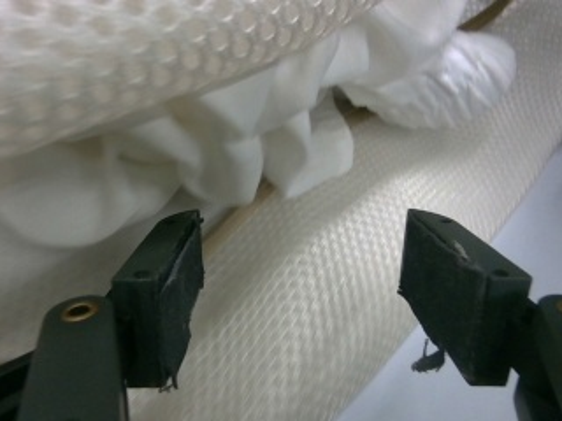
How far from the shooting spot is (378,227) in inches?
5.57

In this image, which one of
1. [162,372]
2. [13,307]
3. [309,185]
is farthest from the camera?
[309,185]

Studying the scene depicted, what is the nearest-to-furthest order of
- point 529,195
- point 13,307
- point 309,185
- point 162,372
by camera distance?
point 162,372, point 13,307, point 309,185, point 529,195

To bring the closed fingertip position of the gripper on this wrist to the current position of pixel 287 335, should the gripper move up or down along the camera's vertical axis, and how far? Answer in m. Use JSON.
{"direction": "down", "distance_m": 0.032}

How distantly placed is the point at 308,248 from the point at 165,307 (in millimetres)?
72

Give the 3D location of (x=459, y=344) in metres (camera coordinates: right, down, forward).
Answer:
(0.034, 0.026, 0.073)

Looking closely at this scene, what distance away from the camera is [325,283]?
130mm

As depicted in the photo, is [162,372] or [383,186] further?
[383,186]

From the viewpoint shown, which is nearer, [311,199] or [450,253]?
[450,253]

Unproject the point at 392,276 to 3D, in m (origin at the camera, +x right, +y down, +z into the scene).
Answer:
(0.039, 0.023, 0.134)

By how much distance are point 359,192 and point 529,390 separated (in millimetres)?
96

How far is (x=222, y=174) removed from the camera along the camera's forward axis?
9.7cm

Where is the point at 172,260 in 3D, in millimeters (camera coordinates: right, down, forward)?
(-22, 10, 76)

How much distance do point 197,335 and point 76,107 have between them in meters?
0.068

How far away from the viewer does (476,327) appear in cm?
6.8

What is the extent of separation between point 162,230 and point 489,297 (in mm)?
67

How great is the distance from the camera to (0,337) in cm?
9.4

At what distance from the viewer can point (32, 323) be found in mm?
97

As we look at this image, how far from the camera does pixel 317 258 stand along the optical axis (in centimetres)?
13.3

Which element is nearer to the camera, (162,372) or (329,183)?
(162,372)

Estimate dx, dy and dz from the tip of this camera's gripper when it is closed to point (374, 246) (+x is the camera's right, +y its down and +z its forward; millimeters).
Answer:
(26, 6, 25)

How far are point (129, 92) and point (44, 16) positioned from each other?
0.055 feet

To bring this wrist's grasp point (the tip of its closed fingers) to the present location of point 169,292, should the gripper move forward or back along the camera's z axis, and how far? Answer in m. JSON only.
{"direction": "back", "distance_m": 0.042}

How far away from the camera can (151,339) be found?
0.221 ft

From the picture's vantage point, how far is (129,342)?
0.067m

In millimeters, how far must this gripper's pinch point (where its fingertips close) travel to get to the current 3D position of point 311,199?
36

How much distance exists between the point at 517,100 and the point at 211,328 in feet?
0.594
